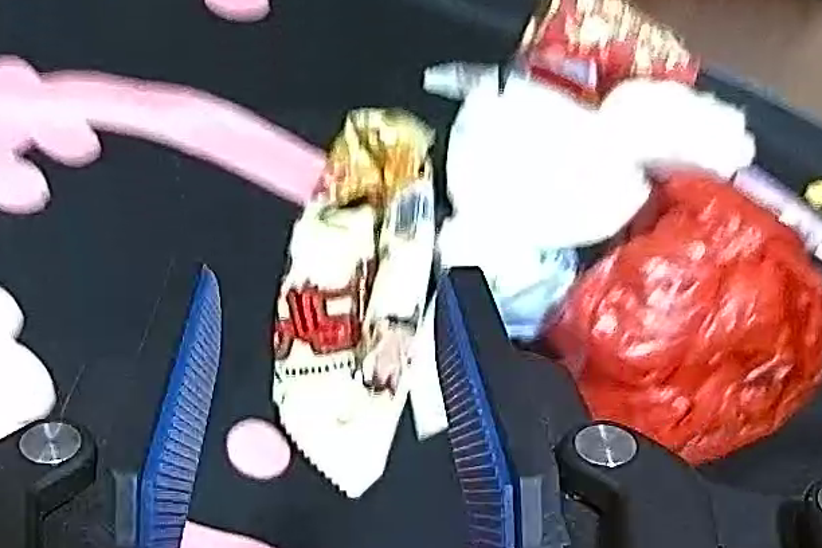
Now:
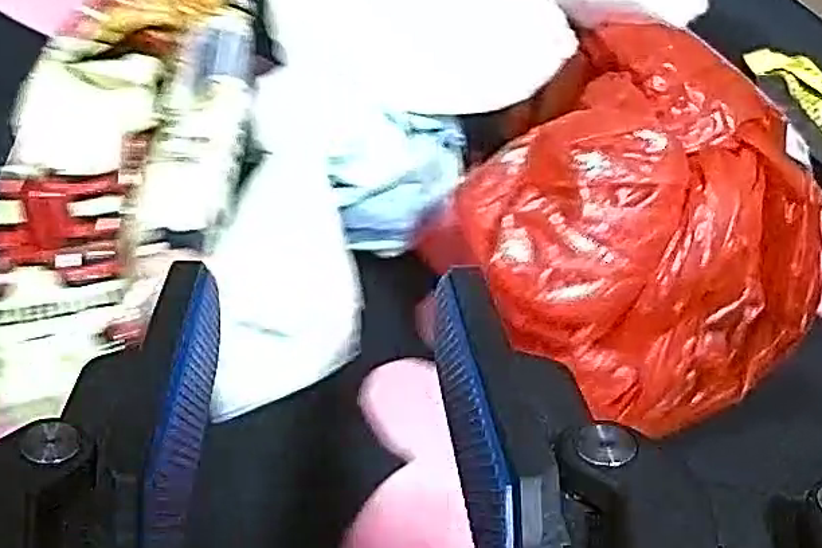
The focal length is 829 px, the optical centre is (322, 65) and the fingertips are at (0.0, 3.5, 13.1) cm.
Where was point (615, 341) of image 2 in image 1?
[672, 383]
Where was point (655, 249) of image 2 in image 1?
[697, 319]
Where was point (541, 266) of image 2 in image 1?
[622, 332]
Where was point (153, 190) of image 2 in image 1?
[377, 296]
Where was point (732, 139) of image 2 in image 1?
[758, 249]
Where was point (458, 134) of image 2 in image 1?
[573, 258]
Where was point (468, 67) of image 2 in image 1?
[575, 208]
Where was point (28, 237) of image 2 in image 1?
[299, 324]
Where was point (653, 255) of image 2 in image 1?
[696, 323]
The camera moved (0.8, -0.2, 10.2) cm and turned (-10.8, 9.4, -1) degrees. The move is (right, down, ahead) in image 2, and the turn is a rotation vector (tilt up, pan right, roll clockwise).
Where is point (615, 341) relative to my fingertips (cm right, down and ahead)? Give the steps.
Same point in image 1: (672, 383)
Lens distortion: too large to triangulate
Estimated depth: about 15.8 cm
Right of the camera: about 6.1 cm
Down from the camera: about 5.7 cm
From the fingertips = (right, down, depth) - fingertips = (6.1, 5.7, 15.8) - (0.0, 3.5, 13.1) = (6.1, 2.2, 2.7) cm
If I closed now, would that point be between the fingertips? no
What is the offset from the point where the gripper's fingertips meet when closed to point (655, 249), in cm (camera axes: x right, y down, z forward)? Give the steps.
Same point in image 1: (697, 319)
Lens distortion: too large to triangulate
Estimated depth: about 15.8 cm
Right of the camera: about 6.8 cm
Down from the camera: about 3.8 cm
From the fingertips = (right, down, depth) - fingertips = (6.8, 3.8, 15.8) - (0.0, 3.5, 13.1) = (6.8, 0.3, 2.7) cm
If I closed now, would that point be between the fingertips? no
